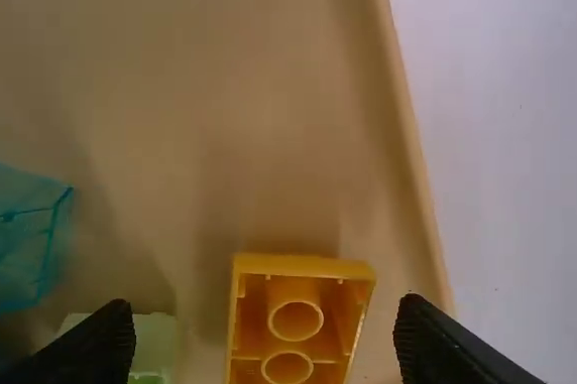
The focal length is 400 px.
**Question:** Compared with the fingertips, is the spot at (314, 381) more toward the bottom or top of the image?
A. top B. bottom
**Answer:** B

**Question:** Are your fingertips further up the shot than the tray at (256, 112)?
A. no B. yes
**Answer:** A

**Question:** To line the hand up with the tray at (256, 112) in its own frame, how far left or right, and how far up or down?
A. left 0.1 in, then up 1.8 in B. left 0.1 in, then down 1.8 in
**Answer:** A

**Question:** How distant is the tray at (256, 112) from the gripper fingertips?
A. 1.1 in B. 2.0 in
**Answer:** B

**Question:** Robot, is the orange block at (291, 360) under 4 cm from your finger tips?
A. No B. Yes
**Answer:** B

